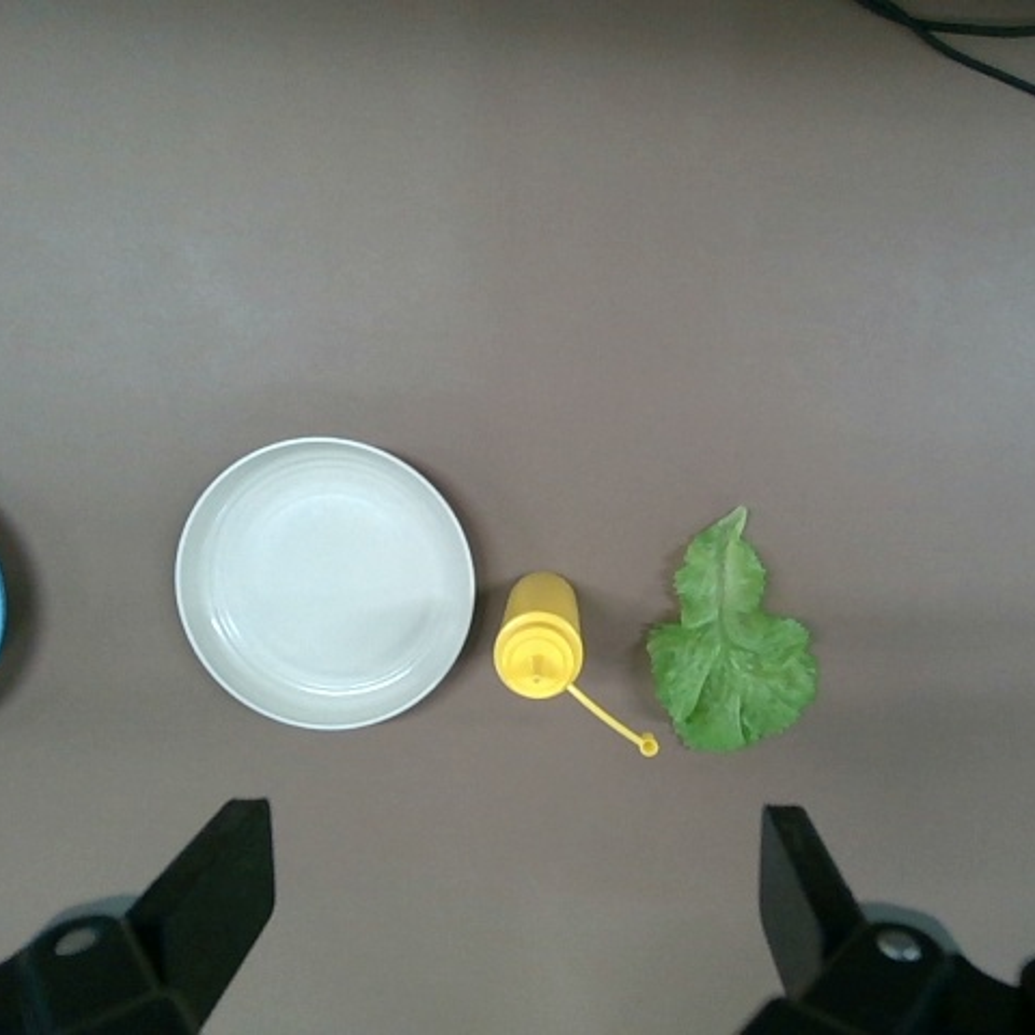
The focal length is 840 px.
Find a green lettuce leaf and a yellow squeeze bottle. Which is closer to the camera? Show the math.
Green lettuce leaf: pixel (734, 667), depth ≈ 58.2 cm
Yellow squeeze bottle: pixel (537, 656), depth ≈ 43.6 cm
Depths: 43.6 < 58.2
Answer: yellow squeeze bottle
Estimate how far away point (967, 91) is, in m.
0.551
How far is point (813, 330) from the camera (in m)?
0.567
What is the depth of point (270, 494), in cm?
55.8
